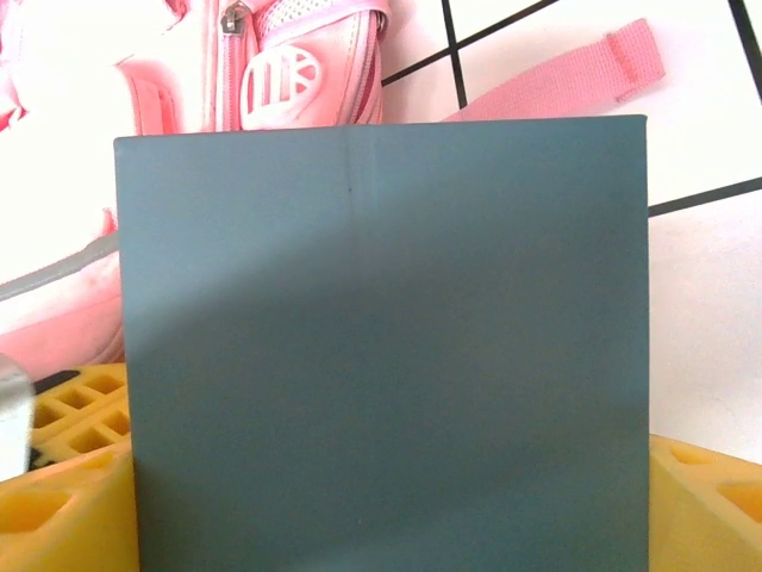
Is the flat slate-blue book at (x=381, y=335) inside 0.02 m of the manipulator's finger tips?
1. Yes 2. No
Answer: 2.
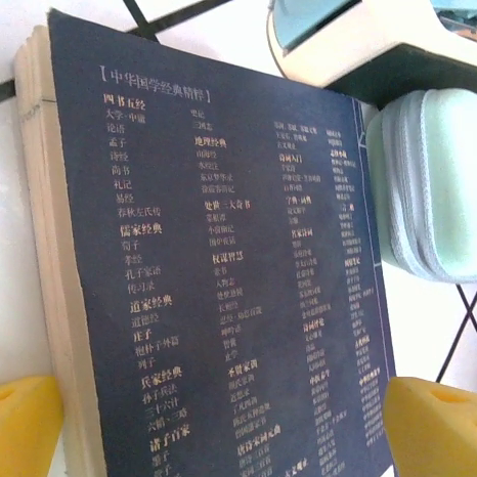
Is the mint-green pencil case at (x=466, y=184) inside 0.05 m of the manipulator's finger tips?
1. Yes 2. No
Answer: 2.
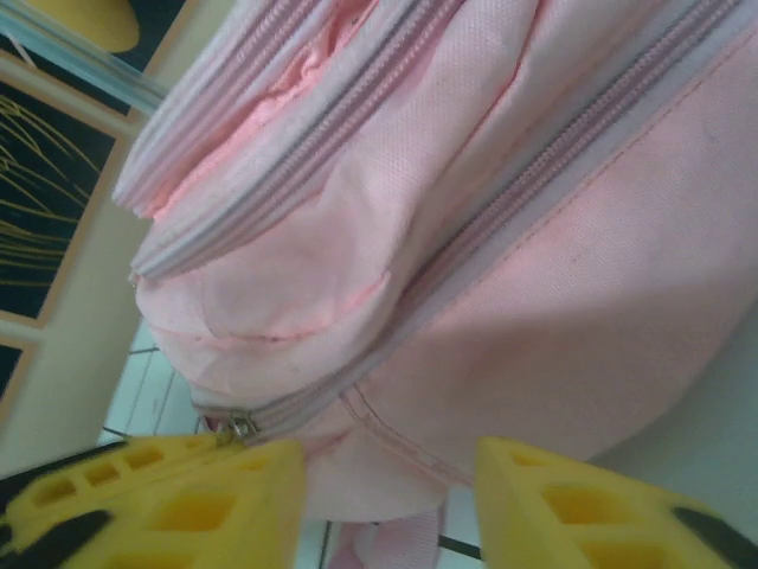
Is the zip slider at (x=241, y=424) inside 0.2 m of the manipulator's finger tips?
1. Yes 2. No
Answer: 1.
